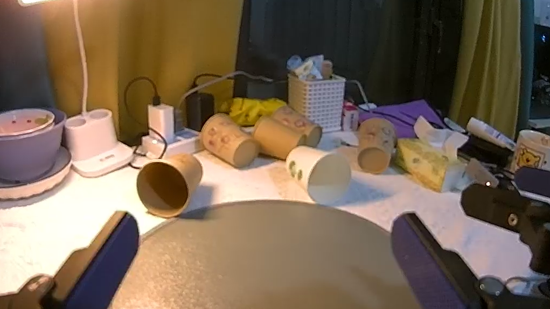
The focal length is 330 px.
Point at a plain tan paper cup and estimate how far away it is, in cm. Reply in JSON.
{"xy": [224, 139], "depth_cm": 53.1}
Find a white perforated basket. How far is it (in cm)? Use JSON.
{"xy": [319, 100], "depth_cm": 67.7}
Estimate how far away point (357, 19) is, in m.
1.138
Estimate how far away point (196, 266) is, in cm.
30.3
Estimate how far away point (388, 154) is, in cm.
50.4
